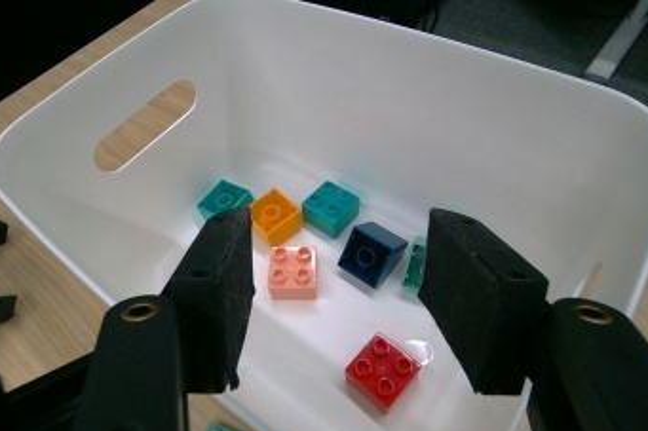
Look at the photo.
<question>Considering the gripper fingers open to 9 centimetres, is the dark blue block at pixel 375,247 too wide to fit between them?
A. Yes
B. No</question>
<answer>B</answer>
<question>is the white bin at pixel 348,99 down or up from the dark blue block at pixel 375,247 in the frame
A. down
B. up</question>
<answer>B</answer>
